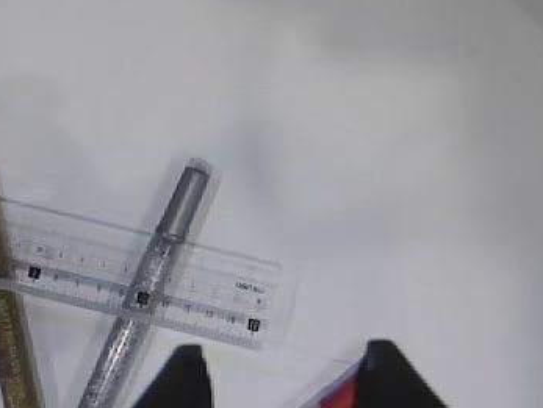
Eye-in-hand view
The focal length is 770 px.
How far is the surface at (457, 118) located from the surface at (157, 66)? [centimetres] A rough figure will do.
14 centimeters
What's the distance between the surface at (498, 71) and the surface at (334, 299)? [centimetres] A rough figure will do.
12 centimeters
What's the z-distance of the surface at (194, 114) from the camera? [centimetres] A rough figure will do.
35 centimeters
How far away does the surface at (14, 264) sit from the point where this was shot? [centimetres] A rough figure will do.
35 centimeters
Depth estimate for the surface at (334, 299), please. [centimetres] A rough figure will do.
34 centimeters
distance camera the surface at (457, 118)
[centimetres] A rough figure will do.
33 centimeters
